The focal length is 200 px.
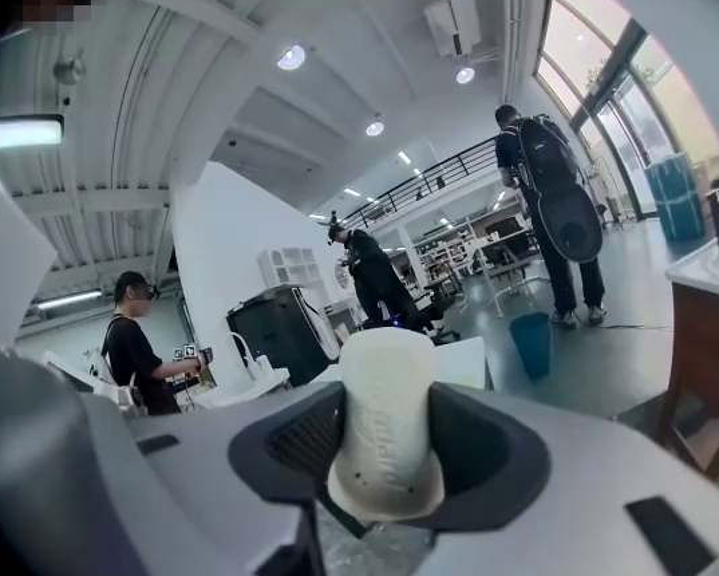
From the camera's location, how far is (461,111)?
3.77 meters

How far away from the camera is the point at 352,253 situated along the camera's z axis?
1440 millimetres

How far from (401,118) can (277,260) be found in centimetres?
492.5

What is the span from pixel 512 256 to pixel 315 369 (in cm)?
206.2

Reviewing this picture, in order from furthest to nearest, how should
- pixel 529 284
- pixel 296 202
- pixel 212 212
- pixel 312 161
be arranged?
pixel 296 202 → pixel 312 161 → pixel 212 212 → pixel 529 284

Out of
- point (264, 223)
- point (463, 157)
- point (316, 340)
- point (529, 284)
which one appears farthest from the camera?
point (463, 157)

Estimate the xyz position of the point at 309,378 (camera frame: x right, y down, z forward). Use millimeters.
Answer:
(-383, 678, 1453)

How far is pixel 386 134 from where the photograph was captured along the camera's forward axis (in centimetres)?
474.5

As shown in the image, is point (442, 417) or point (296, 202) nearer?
point (442, 417)

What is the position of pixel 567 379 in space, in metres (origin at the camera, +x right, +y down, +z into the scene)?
(0.917, 0.430, 0.582)

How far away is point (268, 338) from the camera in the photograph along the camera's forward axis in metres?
1.45

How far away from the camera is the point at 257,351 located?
1455mm

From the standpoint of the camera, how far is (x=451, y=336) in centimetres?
166.7

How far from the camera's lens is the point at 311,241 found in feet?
12.59

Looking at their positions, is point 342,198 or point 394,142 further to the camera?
point 342,198

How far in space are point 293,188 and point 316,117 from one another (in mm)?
2518

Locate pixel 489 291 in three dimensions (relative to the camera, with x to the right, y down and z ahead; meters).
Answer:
(1.887, 0.056, 2.574)

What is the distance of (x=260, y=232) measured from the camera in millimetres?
2906

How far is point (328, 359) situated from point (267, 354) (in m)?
0.53

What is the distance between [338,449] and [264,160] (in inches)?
261.95

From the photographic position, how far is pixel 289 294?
1630 millimetres

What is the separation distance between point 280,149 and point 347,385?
21.350 feet
